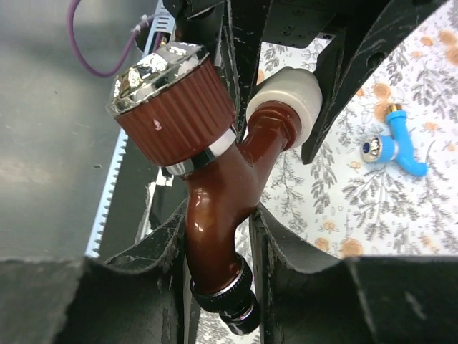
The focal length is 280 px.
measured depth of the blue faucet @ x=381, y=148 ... 37 cm
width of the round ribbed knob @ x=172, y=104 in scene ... 4 cm
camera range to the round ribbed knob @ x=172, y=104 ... 8 cm
